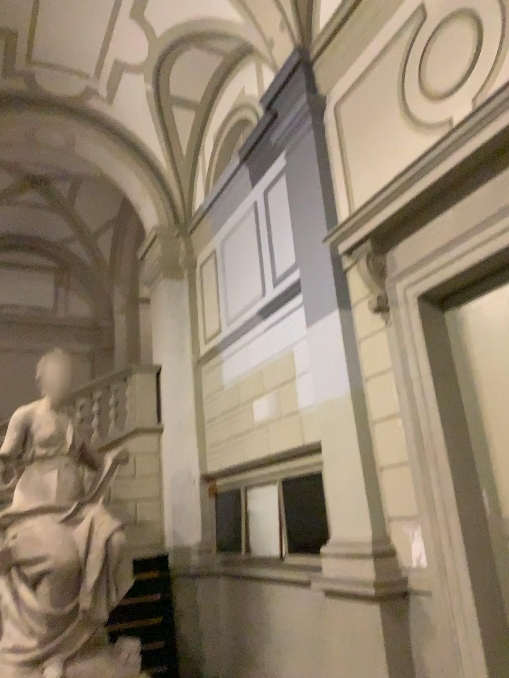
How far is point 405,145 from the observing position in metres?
4.32

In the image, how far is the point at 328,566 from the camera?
450 centimetres

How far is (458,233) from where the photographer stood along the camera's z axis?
3850 mm

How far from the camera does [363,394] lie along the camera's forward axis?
182 inches

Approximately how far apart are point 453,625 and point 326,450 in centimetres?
159

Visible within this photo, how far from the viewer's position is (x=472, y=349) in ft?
13.2

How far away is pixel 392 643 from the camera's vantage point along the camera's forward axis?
402cm

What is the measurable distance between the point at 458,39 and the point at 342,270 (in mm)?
1917

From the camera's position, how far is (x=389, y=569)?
4.17 metres

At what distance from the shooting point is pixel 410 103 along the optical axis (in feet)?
14.2

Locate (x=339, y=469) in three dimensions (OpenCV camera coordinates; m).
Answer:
(0.71, 1.13, 4.68)

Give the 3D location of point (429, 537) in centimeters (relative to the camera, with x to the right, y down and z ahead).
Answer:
(121, 141, 388)

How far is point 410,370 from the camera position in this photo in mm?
4172

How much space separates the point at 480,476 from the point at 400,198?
6.64 feet

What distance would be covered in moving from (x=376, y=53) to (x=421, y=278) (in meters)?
2.16

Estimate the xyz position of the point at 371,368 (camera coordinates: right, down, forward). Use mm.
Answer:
(952, 294, 4578)
